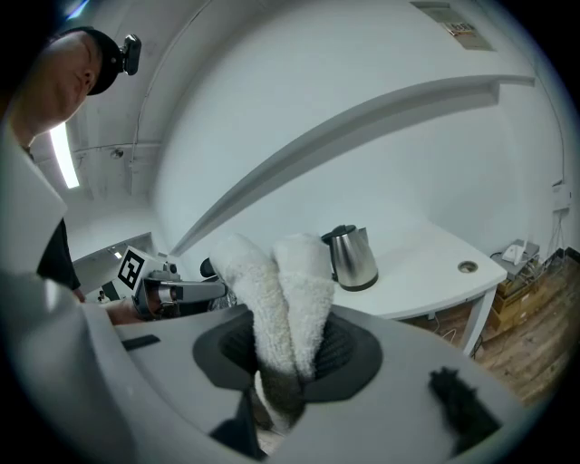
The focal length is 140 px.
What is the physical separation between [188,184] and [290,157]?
1.19 m

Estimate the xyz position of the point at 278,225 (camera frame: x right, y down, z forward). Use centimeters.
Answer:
(-8.9, -3.1, 104.3)

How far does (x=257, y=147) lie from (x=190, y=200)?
106.5cm

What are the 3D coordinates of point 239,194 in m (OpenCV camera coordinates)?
(-0.440, -0.303, 1.132)

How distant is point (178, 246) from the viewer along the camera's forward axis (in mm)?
2085

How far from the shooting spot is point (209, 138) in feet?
3.06

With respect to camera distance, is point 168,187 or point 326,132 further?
point 168,187

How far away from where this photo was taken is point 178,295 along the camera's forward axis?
157 millimetres

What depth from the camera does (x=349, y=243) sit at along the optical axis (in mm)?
403

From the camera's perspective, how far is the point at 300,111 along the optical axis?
1.923 feet

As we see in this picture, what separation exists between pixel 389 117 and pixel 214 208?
5.005 feet

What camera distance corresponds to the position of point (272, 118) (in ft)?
2.18

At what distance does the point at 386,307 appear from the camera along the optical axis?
29.7 cm

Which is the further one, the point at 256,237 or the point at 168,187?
the point at 168,187

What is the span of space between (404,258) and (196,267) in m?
2.83

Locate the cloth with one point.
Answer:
[283,294]

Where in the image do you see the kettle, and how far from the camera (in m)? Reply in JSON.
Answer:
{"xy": [351, 257], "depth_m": 0.404}

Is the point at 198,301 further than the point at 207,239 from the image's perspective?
No

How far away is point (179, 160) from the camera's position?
4.086 ft
